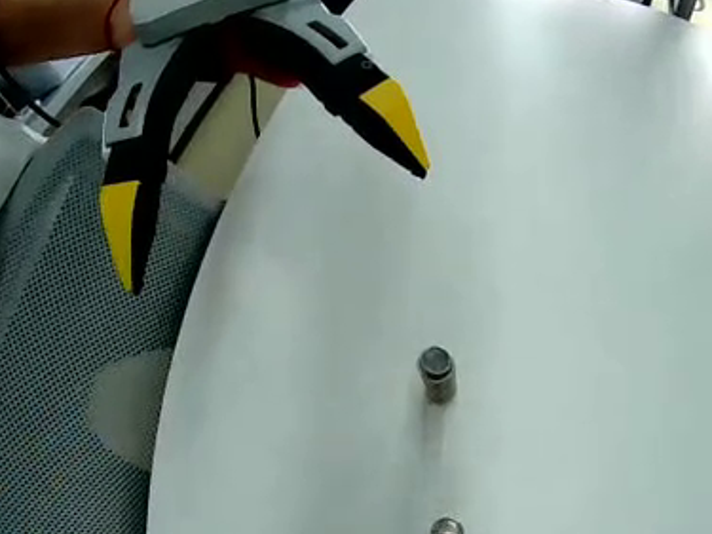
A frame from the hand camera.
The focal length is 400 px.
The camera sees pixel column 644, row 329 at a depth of 19 cm.
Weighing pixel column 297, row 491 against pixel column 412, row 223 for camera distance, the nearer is pixel column 297, row 491.
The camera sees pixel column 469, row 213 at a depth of 25 cm.
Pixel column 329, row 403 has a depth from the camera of 21 cm.
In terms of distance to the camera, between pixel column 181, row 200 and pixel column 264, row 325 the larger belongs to pixel column 181, row 200.
